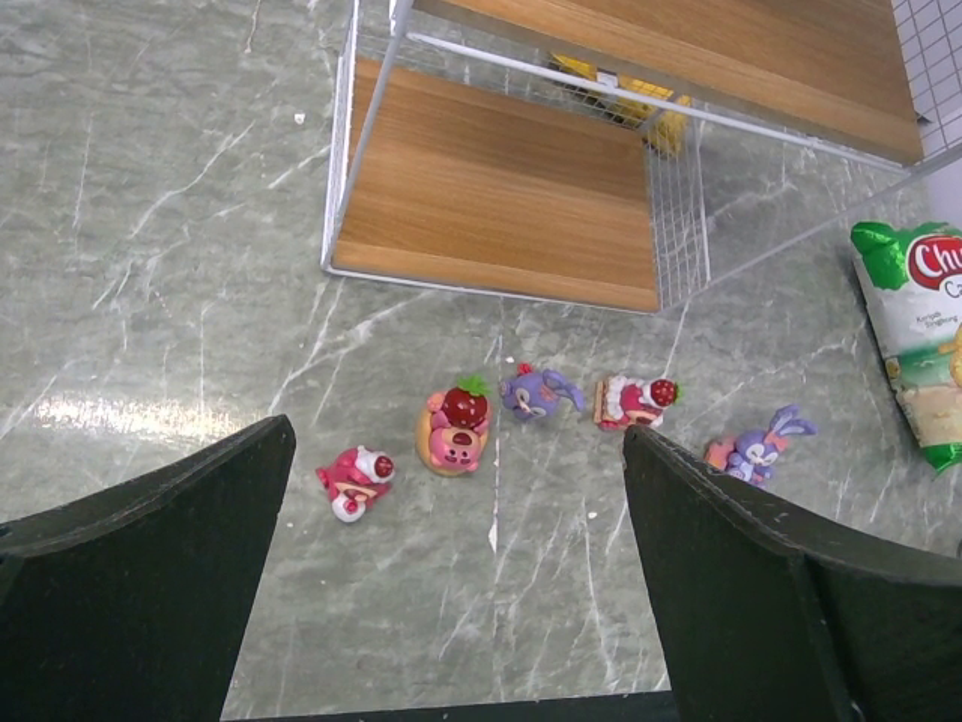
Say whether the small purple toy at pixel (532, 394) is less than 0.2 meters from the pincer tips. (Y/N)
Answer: N.
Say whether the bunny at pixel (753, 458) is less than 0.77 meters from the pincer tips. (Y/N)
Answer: Y.
